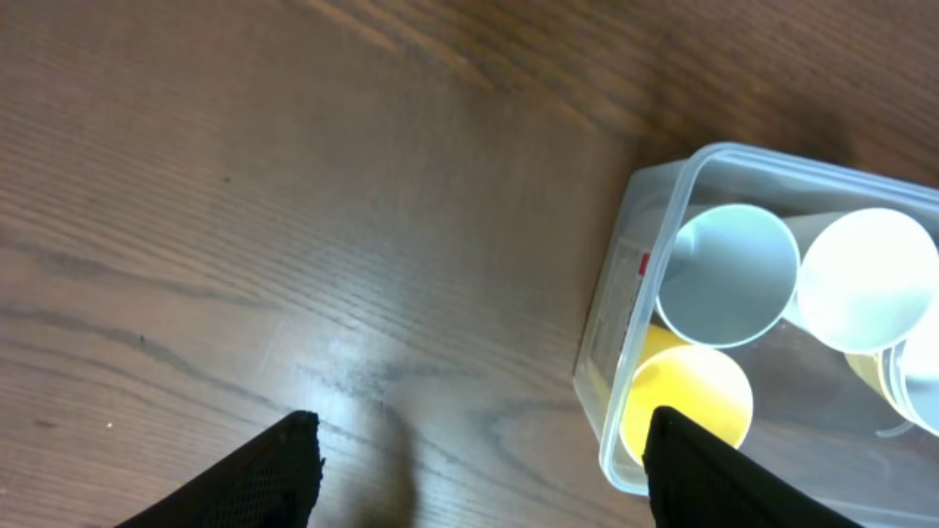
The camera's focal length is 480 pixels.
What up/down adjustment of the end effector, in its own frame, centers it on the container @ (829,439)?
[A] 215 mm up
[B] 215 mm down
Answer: [B]
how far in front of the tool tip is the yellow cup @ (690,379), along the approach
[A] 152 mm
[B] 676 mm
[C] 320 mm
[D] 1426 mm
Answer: [A]
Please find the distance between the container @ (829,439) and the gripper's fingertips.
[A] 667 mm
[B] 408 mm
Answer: [B]
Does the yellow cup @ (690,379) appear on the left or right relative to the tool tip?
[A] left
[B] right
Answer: [B]
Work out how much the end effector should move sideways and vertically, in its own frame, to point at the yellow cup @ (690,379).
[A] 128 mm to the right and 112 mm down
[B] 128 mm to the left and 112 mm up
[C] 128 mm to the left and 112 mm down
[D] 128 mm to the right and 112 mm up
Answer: [A]
